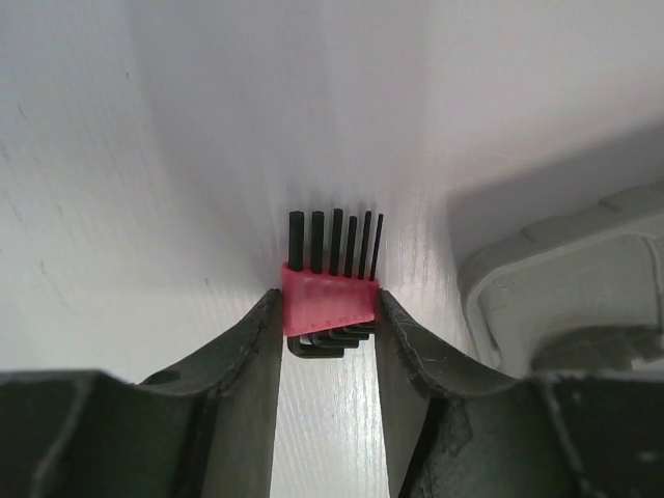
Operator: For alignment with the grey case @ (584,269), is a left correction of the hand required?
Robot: no
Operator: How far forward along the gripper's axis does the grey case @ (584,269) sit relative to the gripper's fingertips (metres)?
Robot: 0.006 metres
